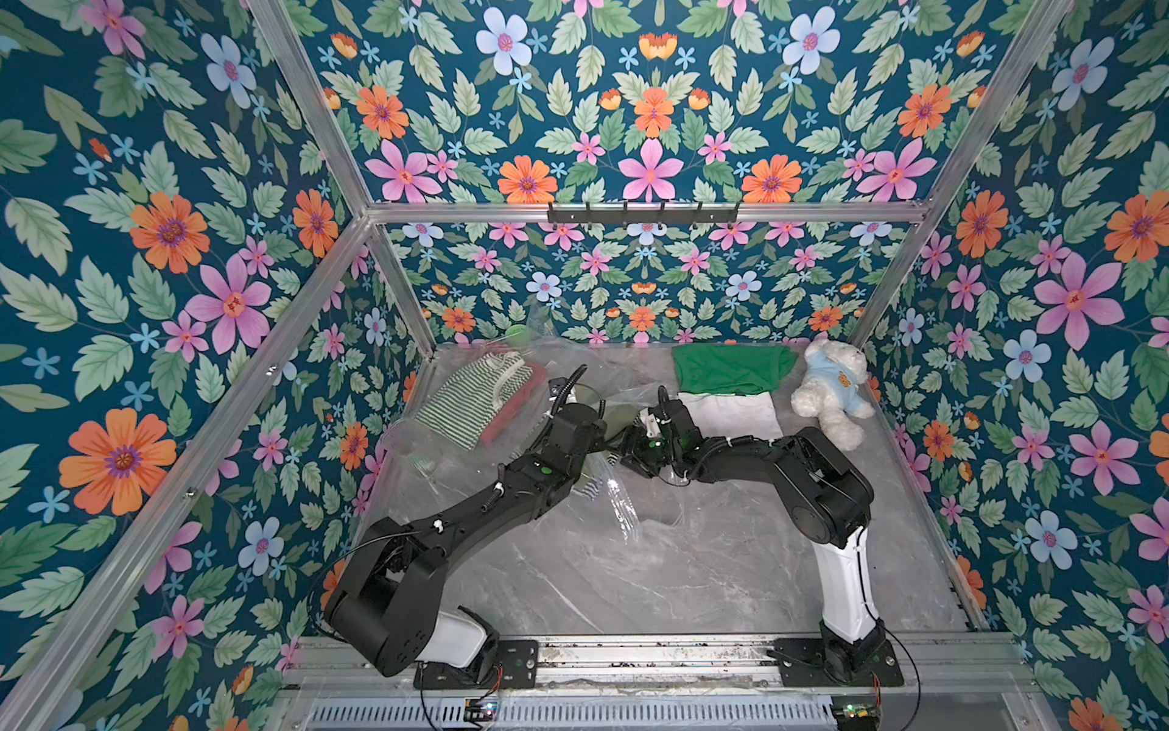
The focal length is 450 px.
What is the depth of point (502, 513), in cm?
54.0
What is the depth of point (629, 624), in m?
0.799
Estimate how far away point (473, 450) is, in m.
0.995
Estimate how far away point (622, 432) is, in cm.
92.0
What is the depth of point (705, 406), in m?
1.067
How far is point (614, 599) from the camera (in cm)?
82.1
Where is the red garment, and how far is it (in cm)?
(488, 427), 101.3 cm
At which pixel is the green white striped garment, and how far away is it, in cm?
(456, 409), 104.0 cm
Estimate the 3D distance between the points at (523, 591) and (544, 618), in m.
0.063
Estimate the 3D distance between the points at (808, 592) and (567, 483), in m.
0.526
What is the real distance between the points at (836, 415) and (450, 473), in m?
0.878
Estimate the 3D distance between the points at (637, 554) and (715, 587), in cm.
15.8
